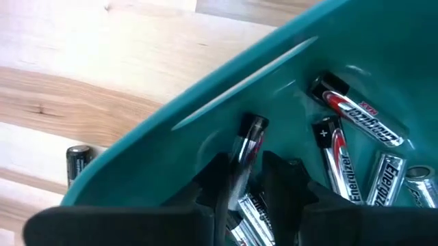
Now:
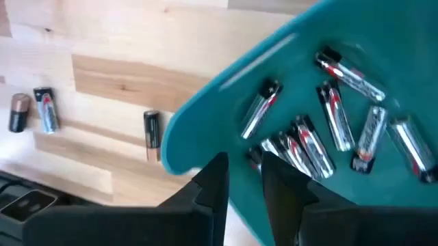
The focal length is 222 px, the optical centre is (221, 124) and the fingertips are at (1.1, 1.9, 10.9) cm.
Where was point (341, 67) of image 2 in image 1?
[348, 100]
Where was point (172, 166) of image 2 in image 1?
out of view
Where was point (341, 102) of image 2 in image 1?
[346, 147]
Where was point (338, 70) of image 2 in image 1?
[344, 103]
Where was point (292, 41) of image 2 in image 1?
[285, 61]
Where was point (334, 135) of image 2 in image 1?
[337, 190]
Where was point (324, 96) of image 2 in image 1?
[324, 138]
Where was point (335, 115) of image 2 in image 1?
[339, 163]
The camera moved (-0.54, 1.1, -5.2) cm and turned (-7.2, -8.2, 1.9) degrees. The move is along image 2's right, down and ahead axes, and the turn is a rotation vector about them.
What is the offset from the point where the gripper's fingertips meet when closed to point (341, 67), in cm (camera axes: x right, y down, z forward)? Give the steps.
In image 1: (348, 100)
Lens distortion: small
With the camera's turn undone = (348, 100) rotated by (7.2, 8.2, -1.9) degrees = (397, 62)
Disparity in x = 397 − 341 = 56 px
Pixels from centre = 397 − 221 = 176 px
Depth = (focal length × move right − pixels from centre × move ahead) ÷ disparity = (222 × (-0.54) − 176 × (-5.2)) ÷ 56 = (-119.88 − (-915.2)) ÷ 56 = 795.32 ÷ 56 = 14.2 cm
Right of the camera = (x − centre x) × depth ÷ focal length = (341 − 221) × 14.2 ÷ 222 = 7.7 cm
Down from the camera = (y − centre y) × depth ÷ focal length = (67 − 124) × 14.2 ÷ 222 = -3.6 cm
Offset = (right, down, depth) − fingertips = (7.7, -3.6, 14.2) − (1.1, 1.9, 10.9) = (6.6, -5.5, 3.3) cm
Would closing now pinch that exact spot? no
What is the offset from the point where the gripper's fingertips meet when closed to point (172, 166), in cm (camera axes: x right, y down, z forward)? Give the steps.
In image 1: out of view, so can't triangulate
Estimated depth ≈ 12.4 cm
Right of the camera = (x − centre x) × depth ÷ focal length = (172 − 221) × 12.4 ÷ 222 = -2.7 cm
Down from the camera = (y − centre y) × depth ÷ focal length = (166 − 124) × 12.4 ÷ 222 = 2.3 cm
Offset = (right, down, depth) − fingertips = (-2.7, 2.3, 12.4) − (1.1, 1.9, 10.9) = (-3.8, 0.4, 1.5) cm
Would closing now pinch that exact spot? maybe
